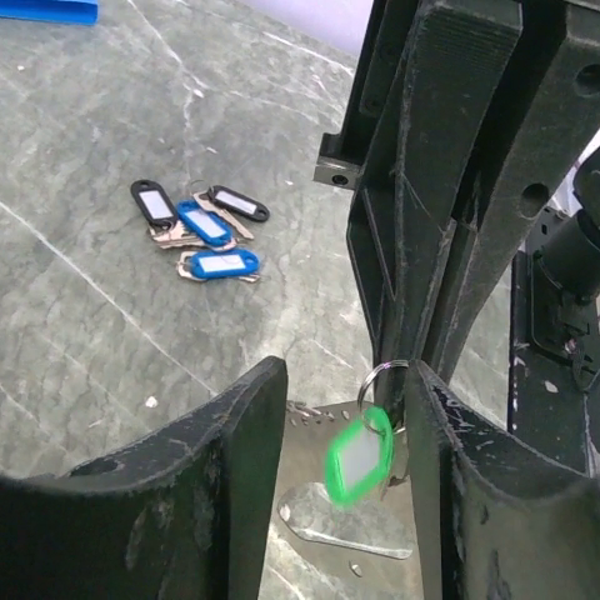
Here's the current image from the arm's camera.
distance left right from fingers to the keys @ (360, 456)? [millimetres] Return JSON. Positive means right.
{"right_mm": 5}

